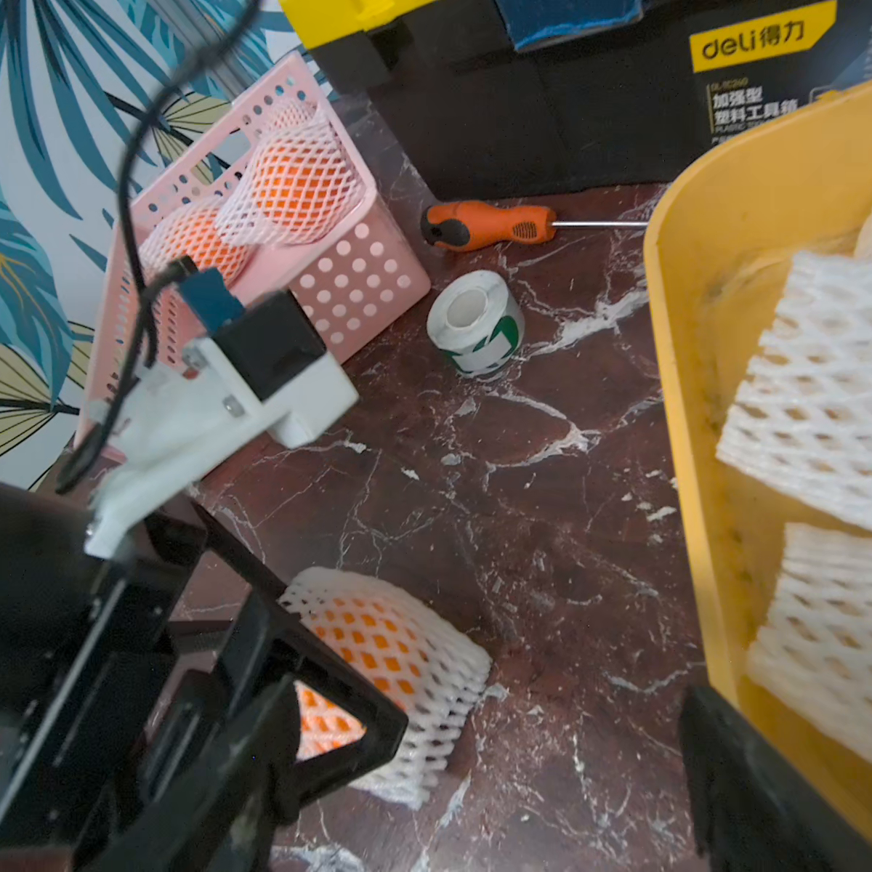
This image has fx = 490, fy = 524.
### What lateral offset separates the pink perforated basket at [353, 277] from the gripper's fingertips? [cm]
That's 9 cm to the left.

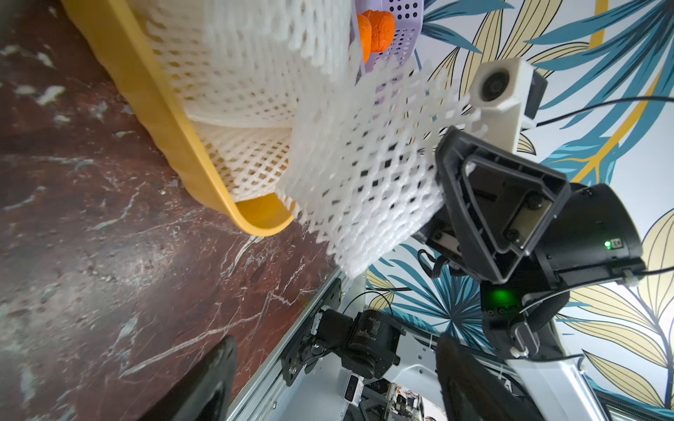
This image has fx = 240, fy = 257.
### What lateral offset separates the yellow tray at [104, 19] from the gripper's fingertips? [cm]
That's 9 cm to the left.

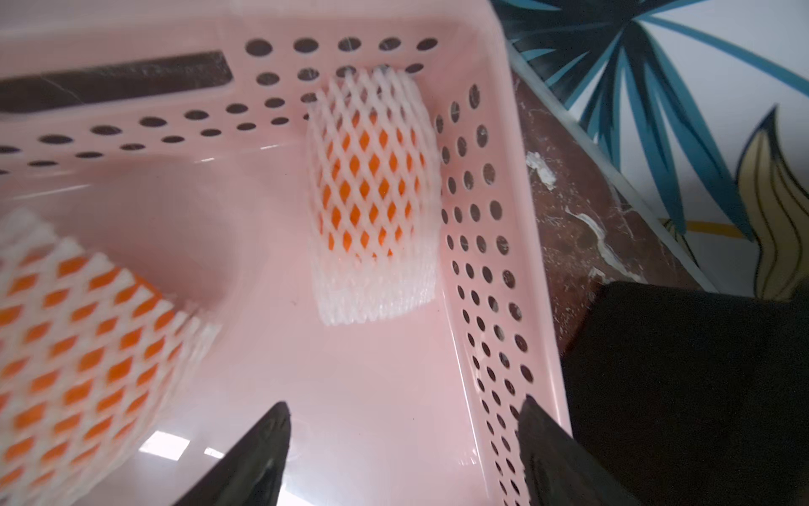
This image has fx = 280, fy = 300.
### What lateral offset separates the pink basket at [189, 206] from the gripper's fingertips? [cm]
That's 11 cm to the left.

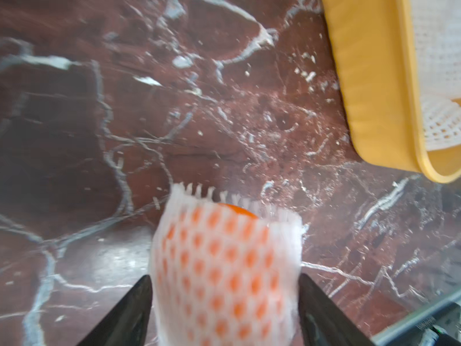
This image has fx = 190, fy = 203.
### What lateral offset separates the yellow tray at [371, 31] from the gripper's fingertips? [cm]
That's 11 cm to the right.

